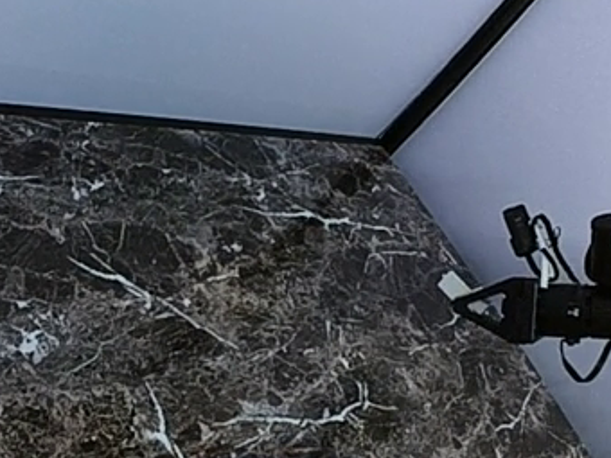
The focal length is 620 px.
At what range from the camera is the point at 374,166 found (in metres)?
0.971

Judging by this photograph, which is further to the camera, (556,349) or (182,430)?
(556,349)

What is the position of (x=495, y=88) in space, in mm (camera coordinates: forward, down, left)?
(985, -226, -322)

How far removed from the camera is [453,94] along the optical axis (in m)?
1.036

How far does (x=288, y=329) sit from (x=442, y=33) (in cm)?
55.9

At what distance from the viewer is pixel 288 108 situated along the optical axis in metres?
0.858

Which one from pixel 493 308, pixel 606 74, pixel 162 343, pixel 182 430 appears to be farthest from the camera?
pixel 606 74

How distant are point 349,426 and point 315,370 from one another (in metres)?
0.064

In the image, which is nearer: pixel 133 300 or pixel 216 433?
pixel 216 433

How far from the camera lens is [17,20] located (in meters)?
0.493

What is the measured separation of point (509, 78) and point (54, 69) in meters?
0.720

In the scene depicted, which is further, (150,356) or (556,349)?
(556,349)

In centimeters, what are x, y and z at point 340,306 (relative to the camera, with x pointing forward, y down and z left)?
(68.7, 8.6, -4.0)

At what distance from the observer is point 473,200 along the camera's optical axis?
40.34 inches

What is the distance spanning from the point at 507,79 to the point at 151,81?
1.972 ft

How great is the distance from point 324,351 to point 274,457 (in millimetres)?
150

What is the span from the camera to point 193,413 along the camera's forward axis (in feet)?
1.554

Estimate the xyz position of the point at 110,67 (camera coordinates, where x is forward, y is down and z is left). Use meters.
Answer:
(0.609, -0.168, 0.204)

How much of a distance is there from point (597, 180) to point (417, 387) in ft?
1.490

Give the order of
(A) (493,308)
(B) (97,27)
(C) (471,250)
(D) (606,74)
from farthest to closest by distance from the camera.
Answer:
(C) (471,250)
(D) (606,74)
(A) (493,308)
(B) (97,27)

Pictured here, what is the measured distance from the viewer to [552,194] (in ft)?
3.057

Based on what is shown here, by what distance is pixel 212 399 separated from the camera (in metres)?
0.494

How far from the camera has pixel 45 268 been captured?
46.7cm
